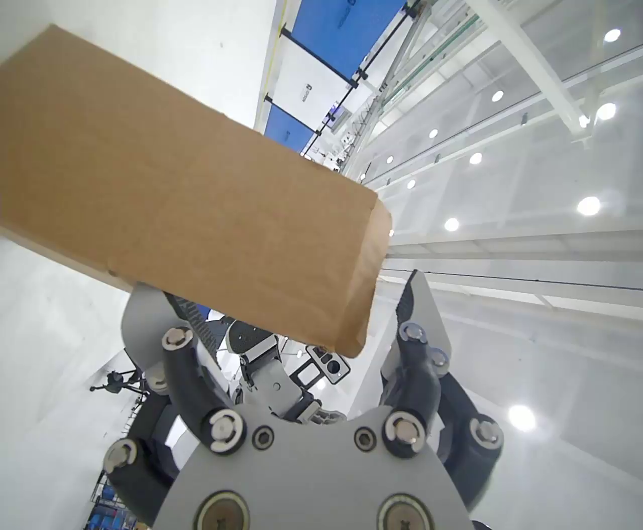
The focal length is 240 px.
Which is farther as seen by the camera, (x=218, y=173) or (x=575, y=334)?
(x=575, y=334)

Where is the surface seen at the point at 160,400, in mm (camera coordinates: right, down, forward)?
(-51, 43, 78)

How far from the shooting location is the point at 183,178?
9.4cm

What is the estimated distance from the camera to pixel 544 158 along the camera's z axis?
338.3 cm

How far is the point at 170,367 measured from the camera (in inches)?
2.79

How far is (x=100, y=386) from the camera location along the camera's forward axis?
102.75 inches

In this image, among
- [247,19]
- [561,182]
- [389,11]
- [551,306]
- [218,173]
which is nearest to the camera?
[218,173]

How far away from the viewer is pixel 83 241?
81 millimetres

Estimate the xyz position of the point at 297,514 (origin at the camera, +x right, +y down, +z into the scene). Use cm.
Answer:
(-0.3, 5.0, 4.6)

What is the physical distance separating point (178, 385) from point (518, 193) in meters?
5.103

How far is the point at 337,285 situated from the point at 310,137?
477.4 centimetres

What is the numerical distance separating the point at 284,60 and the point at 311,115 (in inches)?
33.18

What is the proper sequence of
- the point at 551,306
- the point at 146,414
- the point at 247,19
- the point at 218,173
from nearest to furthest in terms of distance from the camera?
the point at 146,414
the point at 218,173
the point at 247,19
the point at 551,306

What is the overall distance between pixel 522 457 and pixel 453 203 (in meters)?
4.828

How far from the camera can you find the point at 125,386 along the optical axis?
286.3cm

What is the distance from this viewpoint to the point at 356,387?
6.820 m

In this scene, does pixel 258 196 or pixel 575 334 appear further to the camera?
pixel 575 334

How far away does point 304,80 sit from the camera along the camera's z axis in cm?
325.4

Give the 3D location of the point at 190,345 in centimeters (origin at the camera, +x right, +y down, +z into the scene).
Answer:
(-4.0, 2.4, 7.7)

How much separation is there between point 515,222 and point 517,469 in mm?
4304

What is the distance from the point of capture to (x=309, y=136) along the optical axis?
422.7 cm

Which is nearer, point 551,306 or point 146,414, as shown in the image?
point 146,414

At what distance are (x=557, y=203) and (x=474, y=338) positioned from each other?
3.181 m
